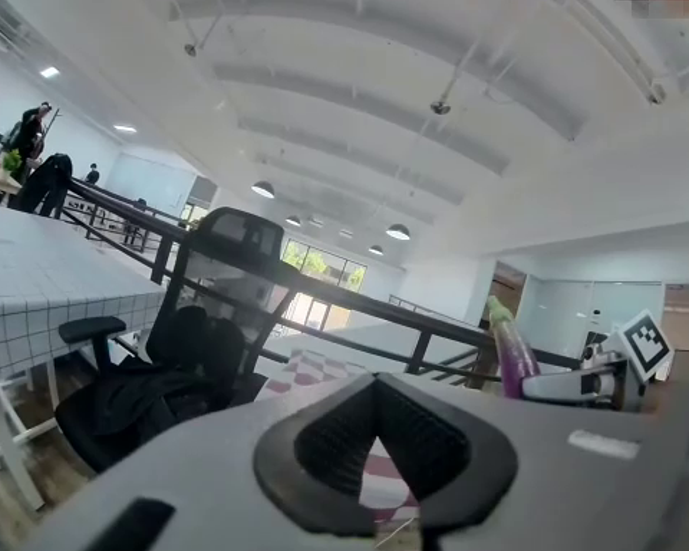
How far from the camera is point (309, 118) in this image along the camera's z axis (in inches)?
143.82

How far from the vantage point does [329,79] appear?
274.7 centimetres

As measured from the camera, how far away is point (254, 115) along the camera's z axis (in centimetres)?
390.0

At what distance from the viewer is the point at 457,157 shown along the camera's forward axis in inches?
126.48

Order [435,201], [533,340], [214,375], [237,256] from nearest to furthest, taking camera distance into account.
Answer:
[214,375] < [237,256] < [533,340] < [435,201]

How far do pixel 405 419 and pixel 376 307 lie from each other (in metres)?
0.916

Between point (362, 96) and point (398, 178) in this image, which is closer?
point (362, 96)

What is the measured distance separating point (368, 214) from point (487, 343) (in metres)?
5.583

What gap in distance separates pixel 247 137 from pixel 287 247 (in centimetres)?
330.6

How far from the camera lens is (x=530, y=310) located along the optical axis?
11.925ft

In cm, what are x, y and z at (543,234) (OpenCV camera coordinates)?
(259.2, -53.9, 214.5)

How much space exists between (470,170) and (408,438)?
4450 mm

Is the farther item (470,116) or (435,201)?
(435,201)

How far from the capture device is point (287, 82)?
9.677 feet

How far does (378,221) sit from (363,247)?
88.1 centimetres

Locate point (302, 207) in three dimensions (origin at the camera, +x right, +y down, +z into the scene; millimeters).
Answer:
(-1329, -2103, 6533)

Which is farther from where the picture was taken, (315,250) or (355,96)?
(315,250)

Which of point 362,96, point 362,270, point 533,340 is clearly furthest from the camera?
point 362,270

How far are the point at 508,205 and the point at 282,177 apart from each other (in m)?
5.497

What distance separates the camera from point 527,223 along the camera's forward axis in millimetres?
2474

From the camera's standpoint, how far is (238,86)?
10.307ft

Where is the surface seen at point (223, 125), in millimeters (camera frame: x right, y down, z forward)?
(-2723, -3235, 3919)

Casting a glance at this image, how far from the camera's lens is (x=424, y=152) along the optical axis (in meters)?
3.475
